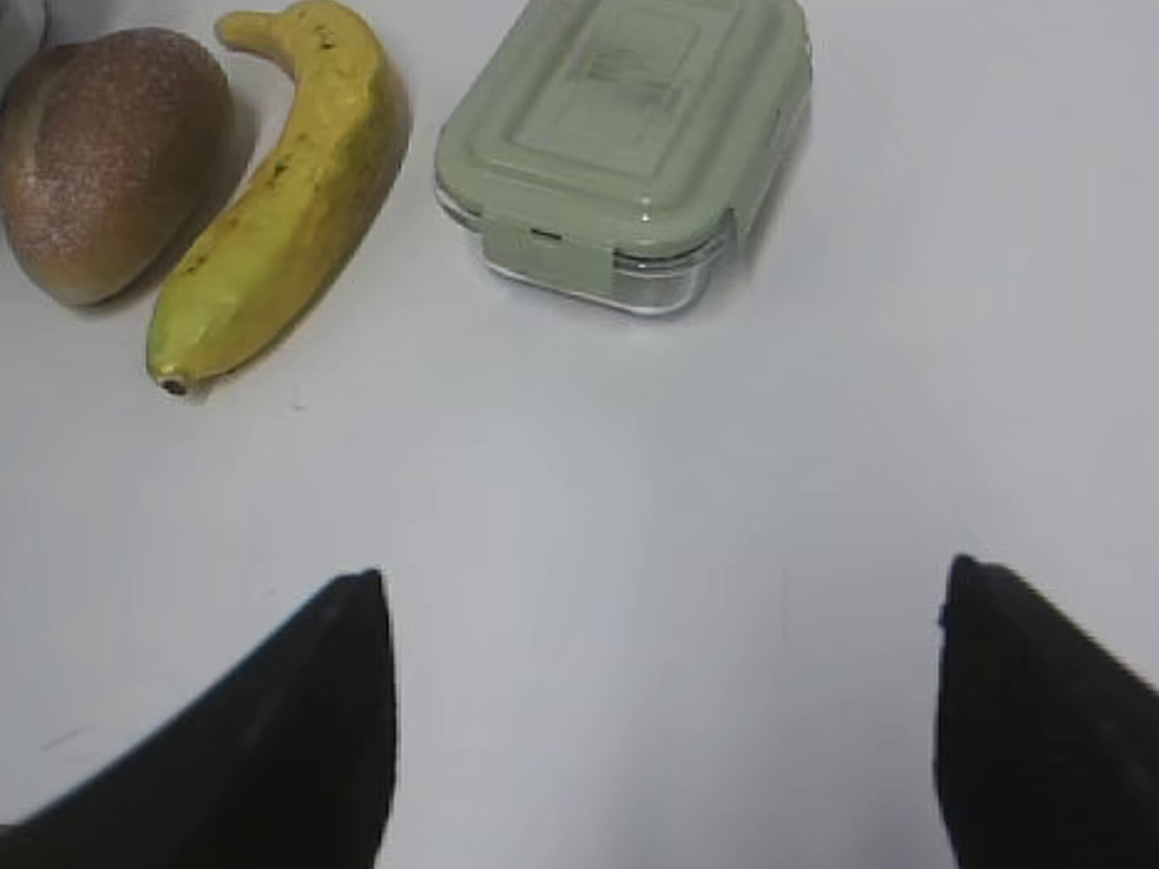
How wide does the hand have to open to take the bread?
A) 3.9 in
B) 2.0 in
A

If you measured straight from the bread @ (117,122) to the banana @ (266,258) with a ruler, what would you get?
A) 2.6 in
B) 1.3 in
A

